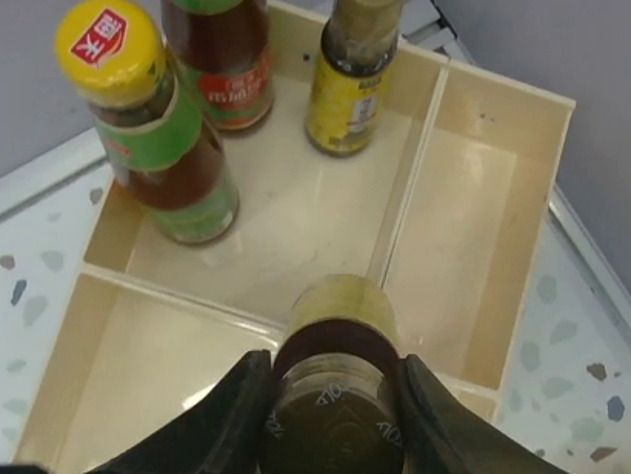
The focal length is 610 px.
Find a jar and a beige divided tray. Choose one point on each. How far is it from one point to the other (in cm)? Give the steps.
Jar: pixel (165, 154), depth ≈ 24.0 cm
Beige divided tray: pixel (431, 213), depth ≈ 39.3 cm
Gap in the image plane ≈ 12.9 cm
Depth gap = 39.3 - 24.0 = 15.3 cm
Distance = sqrt(gap in the image plane^2 + depth gap^2) = sqrt(12.9^2 + 15.3^2) = 20.0 cm
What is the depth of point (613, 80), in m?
0.348
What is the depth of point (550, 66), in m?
0.390
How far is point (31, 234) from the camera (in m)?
0.372
